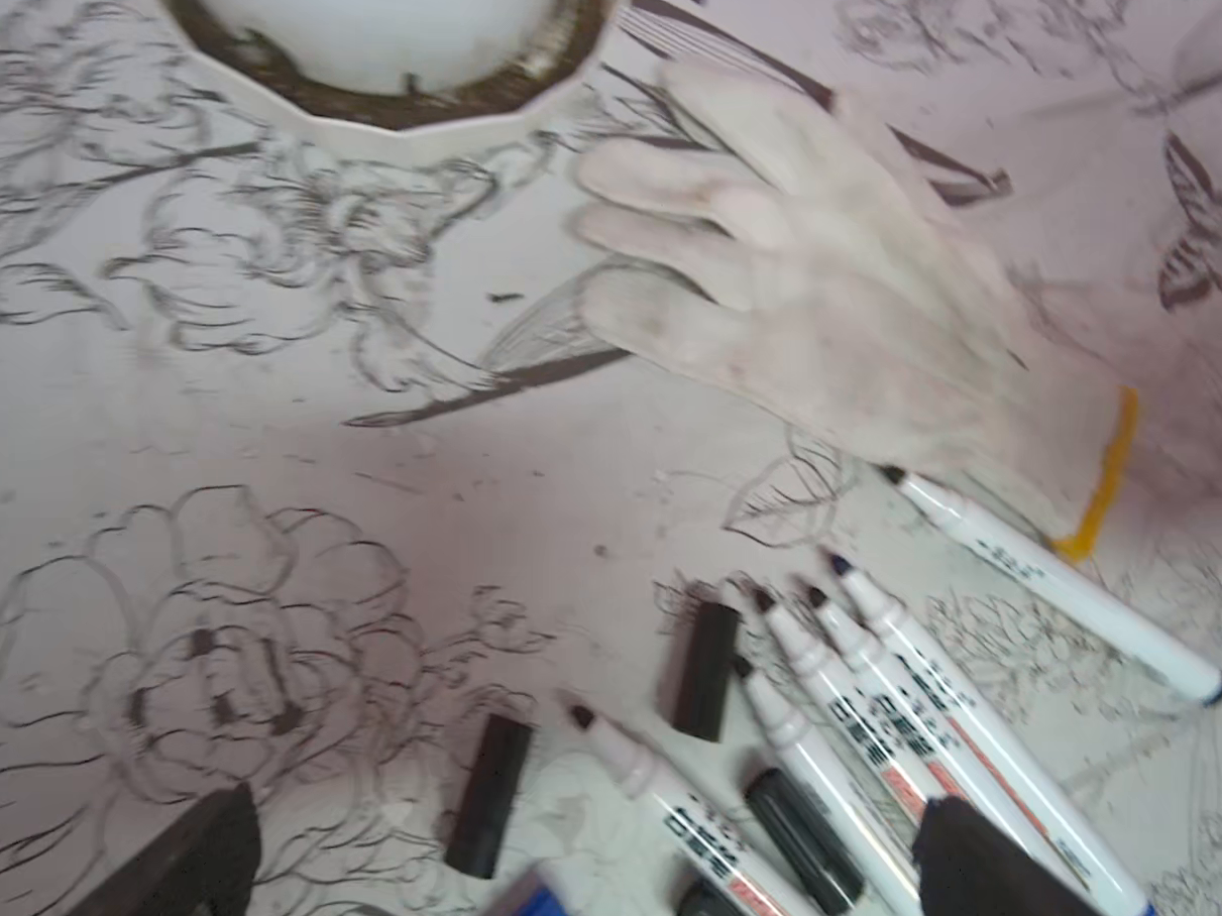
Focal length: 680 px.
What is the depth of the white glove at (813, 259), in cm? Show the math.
Physical size ≈ 21.1 cm
Edges: (584, 156), (1122, 400)
Size in pixels = √((1122 - 584)² + (400 - 156)²) = 591 px
Distance = focal length · physical size / size in pixels = 680 · 21.1 / 591 = 24.3 cm
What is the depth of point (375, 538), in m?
0.19
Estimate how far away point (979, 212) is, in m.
0.27
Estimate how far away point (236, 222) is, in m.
0.21
